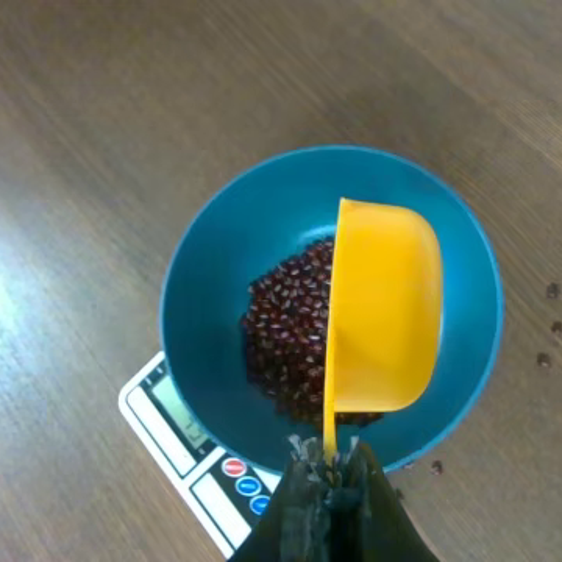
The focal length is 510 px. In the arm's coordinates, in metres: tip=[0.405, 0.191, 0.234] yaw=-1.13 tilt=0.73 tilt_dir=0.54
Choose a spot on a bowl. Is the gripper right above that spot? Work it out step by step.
Bowl: pixel (269, 216)
Spot straight below the gripper: (375, 445)
Gap right in the picture: about -0.059 m
Gap up in the picture: about 0.128 m
Picture right, in the arm's axes = (cos(yaw), sin(yaw)) = (cos(-1.13), sin(-1.13)) = (0.427, -0.904)
Picture up, in the arm's axes = (-sin(yaw), cos(yaw)) = (0.904, 0.427)
Move = gap right * picture right + gap up * picture up = -0.059 * (0.427, -0.904) + 0.128 * (0.904, 0.427) = (0.091, 0.108) m
Target = tip + move = (0.405, 0.191) + (0.091, 0.108) = (0.496, 0.299) m
Length of the move = sqrt(0.091^2 + 0.108^2) = 0.141 m
Lined up (within 0.02 m)? 0.141 >= 0.02, so no
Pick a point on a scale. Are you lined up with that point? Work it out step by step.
Scale: pixel (224, 486)
Spot straight below the gripper: (375, 445)
Gap right in the picture: about -0.092 m
Gap up in the picture: about -0.025 m
Picture right, in the arm's axes = (cos(yaw), sin(yaw)) = (cos(-1.13), sin(-1.13)) = (0.427, -0.904)
Picture up, in the arm's axes = (-sin(yaw), cos(yaw)) = (0.904, 0.427)
Move = gap right * picture right + gap up * picture up = -0.092 * (0.427, -0.904) + (-0.025) * (0.904, 0.427) = (-0.062, 0.072) m
Target = tip + move = (0.405, 0.191) + (-0.062, 0.072) = (0.343, 0.263) m
Length of the move = sqrt((-0.062)^2 + 0.072^2) = 0.095 m
Lined up (within 0.02 m)? 0.095 >= 0.02, so no
